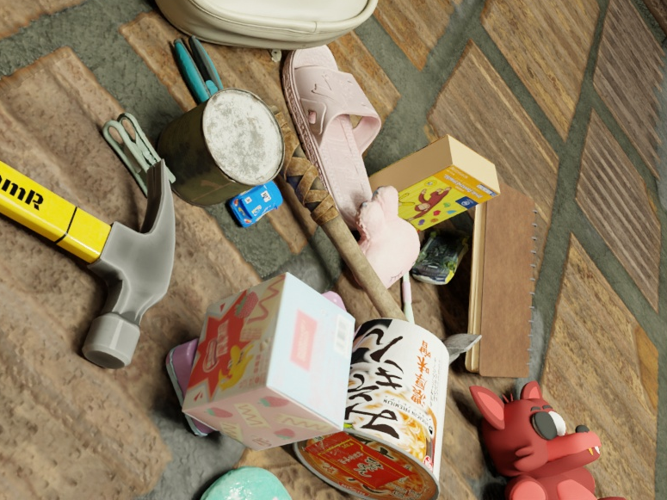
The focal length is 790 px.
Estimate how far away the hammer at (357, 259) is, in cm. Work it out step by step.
Edges: (274, 109), (477, 342)
True size across the view ≈ 30.7 cm
Size in the image = √((477 − 274)² + (342 − 109)²) = 309 px
Distance from the camera = focal length × true size ÷ size in the image = 790 × 30.7 ÷ 309 = 78.5 cm
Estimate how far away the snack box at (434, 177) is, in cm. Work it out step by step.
Edges: (398, 214), (494, 164)
True size across the view ≈ 12.4 cm
Size in the image = √((494 − 398)² + (214 − 164)²) = 108 px
Distance from the camera = focal length × true size ÷ size in the image = 790 × 12.4 ÷ 108 = 90.7 cm
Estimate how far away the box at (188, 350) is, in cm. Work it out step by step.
Edges: (187, 427), (334, 291)
True size across the view ≈ 17.4 cm
Size in the image = √((334 − 187)² + (427 − 291)²) = 200 px
Distance from the camera = focal length × true size ÷ size in the image = 790 × 17.4 ÷ 200 = 68.7 cm
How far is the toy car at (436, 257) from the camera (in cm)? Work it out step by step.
Edges: (454, 230), (426, 283)
True size across the view ≈ 7.1 cm
Size in the image = √((454 − 426)² + (283 − 230)²) = 60 px
Distance from the camera = focal length × true size ÷ size in the image = 790 × 7.1 ÷ 60 = 93.5 cm
